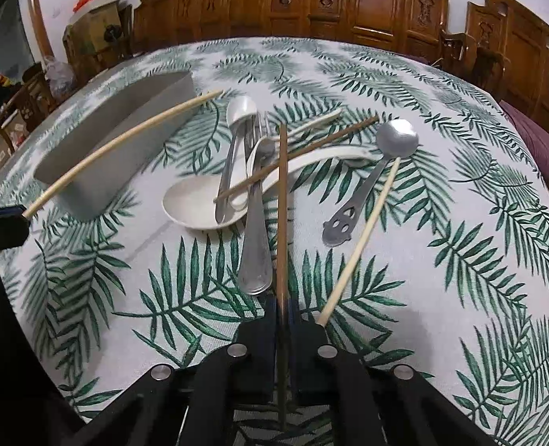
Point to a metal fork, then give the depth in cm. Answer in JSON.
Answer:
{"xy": [255, 221], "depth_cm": 15.3}

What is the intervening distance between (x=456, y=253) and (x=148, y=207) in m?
0.25

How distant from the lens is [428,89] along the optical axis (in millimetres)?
322

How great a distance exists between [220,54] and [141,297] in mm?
563

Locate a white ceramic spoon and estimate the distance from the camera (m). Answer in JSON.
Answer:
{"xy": [196, 207], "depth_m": 0.167}

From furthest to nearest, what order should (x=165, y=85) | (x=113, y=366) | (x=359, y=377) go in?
(x=165, y=85), (x=113, y=366), (x=359, y=377)

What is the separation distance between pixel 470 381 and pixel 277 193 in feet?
0.63

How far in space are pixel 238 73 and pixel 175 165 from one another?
0.25 meters

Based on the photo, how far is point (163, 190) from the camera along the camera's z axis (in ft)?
0.65

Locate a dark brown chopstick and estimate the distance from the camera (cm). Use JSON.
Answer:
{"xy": [282, 213], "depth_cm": 15.0}

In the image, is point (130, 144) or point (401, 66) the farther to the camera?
point (401, 66)

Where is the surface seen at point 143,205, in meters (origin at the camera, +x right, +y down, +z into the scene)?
(-0.113, -0.017, 0.189)

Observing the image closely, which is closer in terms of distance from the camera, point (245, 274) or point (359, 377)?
point (359, 377)

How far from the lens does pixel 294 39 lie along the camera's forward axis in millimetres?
534

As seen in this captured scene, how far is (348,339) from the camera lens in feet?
0.39

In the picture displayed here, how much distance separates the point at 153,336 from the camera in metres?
0.12

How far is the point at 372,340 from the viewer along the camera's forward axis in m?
0.12

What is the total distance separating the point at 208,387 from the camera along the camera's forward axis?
0.06 m

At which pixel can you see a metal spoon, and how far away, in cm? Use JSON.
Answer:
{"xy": [396, 138], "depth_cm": 19.6}

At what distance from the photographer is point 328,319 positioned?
0.407ft

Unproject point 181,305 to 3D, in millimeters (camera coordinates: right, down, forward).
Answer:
(-58, 49, 136)
